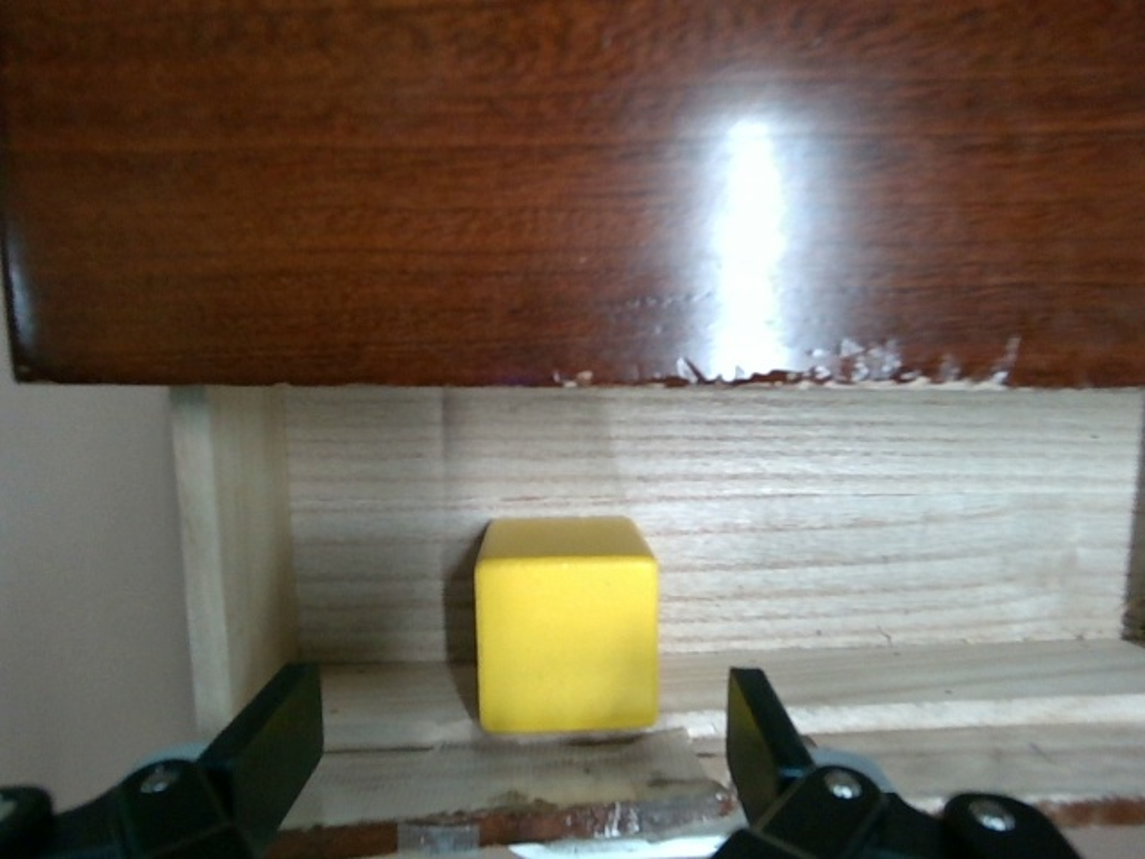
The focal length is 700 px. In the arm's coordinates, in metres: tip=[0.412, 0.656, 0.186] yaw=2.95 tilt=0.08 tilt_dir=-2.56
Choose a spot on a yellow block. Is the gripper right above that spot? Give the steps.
Yellow block: at (566, 586)
Spot straight below the gripper: (531, 655)
Gap right in the image ~ 0.009 m
Gap up in the image ~ 0.018 m
Image right, in the arm's axes = (cos(yaw), sin(yaw)) = (cos(2.95), sin(2.95)) = (-0.982, 0.190)
Image up, in the arm's axes = (-sin(yaw), cos(yaw)) = (-0.190, -0.982)
Move = gap right * image right + gap up * image up = 0.009 * (-0.982, 0.190) + 0.018 * (-0.190, -0.982) = (-0.012, -0.016) m
Target = tip + move = (0.412, 0.656) + (-0.012, -0.016) = (0.400, 0.640) m
Length of the move = sqrt((-0.012)**2 + (-0.016)**2) = 0.02000 m
Lined up (within 0.02 m)? 0.02000 >= 0.02, so no
